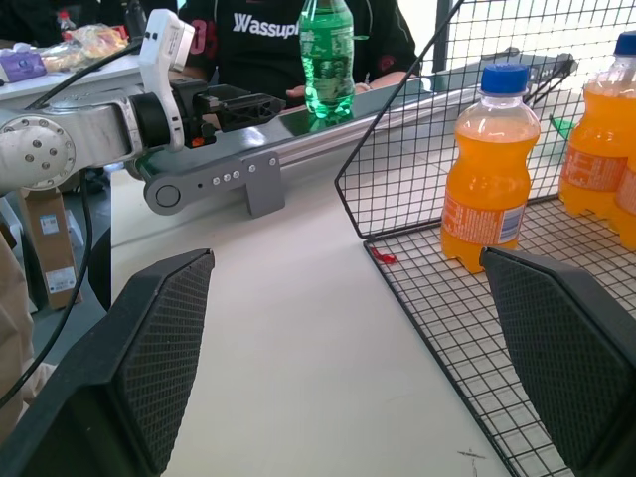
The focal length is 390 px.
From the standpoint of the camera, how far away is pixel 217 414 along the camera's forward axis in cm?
24.2

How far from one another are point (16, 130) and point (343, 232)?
27.9 cm

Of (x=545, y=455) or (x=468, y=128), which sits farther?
(x=468, y=128)

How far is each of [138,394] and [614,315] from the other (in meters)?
0.077

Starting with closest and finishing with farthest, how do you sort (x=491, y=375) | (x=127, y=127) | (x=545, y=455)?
(x=545, y=455) < (x=491, y=375) < (x=127, y=127)

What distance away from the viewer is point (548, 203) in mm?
395

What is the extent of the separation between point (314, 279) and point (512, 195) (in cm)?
16.7

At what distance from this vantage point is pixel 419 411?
23.3 centimetres

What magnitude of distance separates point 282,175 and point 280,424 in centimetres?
32.2

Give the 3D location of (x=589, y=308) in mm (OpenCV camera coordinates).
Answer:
(46, 12, 65)

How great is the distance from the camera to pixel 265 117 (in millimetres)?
393

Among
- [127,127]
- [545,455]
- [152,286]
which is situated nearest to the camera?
[152,286]

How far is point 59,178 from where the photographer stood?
0.309 m

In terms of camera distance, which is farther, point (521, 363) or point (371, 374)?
point (371, 374)

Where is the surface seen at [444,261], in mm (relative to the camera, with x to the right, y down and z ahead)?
(113, 21, 340)

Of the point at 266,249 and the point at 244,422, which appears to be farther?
the point at 266,249

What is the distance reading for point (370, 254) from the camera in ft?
1.162

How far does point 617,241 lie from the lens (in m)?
0.338

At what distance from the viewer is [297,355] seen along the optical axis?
0.274 meters

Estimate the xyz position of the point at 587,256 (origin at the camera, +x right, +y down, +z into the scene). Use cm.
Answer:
(22.9, 1.7, 32.7)

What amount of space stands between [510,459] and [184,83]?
37.7 cm

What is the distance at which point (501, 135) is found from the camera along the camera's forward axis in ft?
0.865

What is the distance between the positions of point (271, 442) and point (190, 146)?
0.932ft
